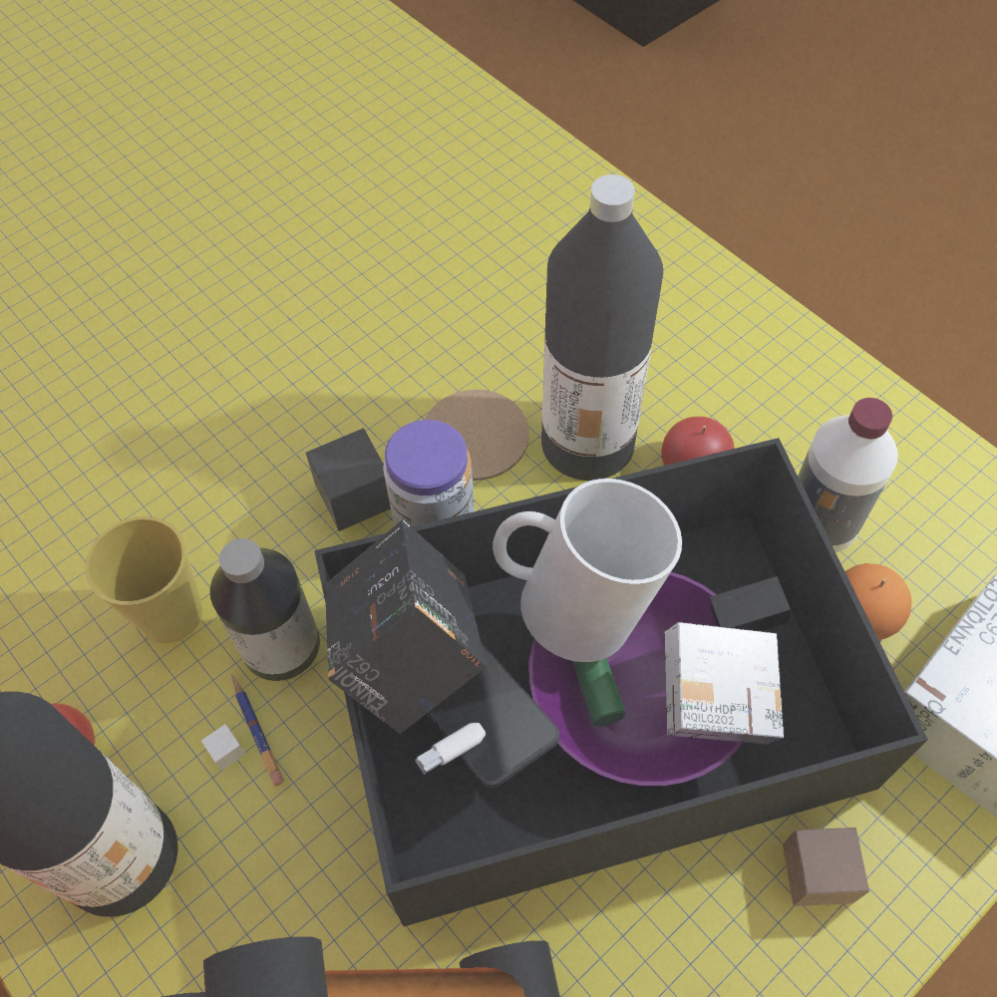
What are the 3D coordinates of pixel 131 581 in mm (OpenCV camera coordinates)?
(-308, 70, 908)

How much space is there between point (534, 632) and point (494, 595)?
0.117 meters

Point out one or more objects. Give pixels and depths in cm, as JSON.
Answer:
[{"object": "coaster", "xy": [486, 429], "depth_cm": 102.2}]

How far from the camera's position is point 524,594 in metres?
0.832

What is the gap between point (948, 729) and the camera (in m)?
0.797

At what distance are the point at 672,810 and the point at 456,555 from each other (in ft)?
0.899

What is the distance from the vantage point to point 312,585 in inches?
37.19

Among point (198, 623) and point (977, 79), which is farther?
point (977, 79)

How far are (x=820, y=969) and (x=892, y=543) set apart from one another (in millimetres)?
367

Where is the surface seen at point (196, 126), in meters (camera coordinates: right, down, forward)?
(-0.349, -0.431, 1.253)

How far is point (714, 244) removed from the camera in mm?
1145

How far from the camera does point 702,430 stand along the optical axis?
37.16 inches

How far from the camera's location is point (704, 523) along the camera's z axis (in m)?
0.958

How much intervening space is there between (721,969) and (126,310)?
82.8 centimetres

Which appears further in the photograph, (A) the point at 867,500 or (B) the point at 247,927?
(A) the point at 867,500

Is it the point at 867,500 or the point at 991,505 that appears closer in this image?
the point at 867,500

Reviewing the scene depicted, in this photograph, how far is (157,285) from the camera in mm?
1127

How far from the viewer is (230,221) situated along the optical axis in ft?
3.849
